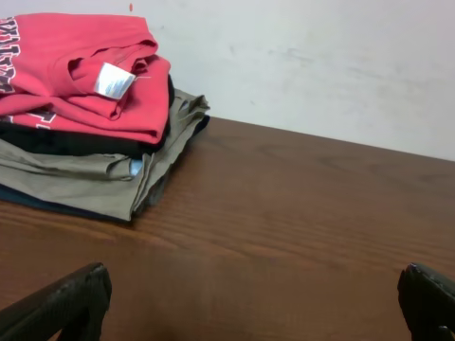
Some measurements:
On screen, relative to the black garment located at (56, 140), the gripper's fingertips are lower.
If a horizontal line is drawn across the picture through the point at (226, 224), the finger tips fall below it.
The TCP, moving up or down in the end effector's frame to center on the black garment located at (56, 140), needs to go 46 mm down.
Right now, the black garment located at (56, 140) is 334 mm from the gripper tips.
